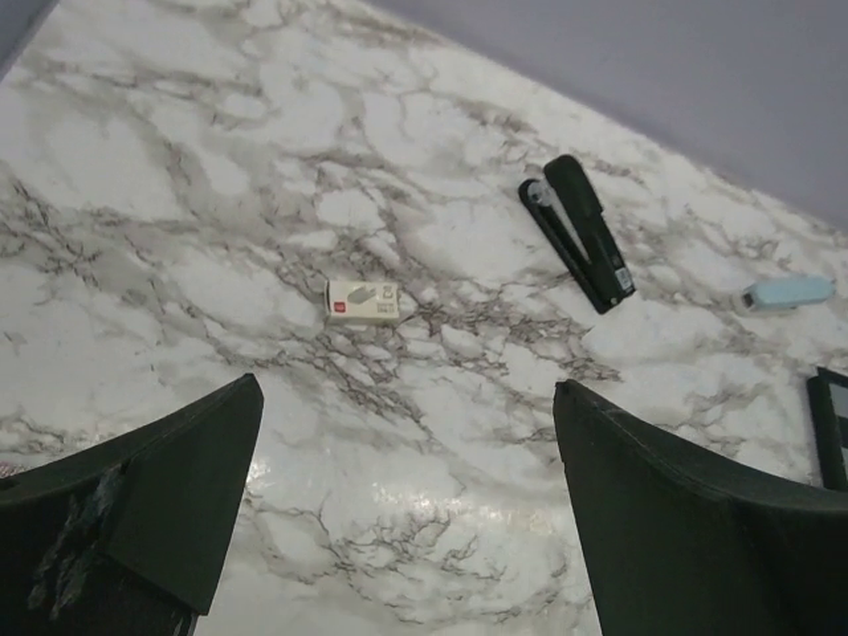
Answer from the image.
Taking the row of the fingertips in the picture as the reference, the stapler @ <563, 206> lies above it.
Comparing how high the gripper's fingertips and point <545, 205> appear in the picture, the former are lower.
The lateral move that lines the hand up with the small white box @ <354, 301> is 4.9 cm to the left.
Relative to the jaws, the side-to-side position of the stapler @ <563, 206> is 13.3 cm to the right.
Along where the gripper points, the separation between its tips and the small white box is 18.7 cm.
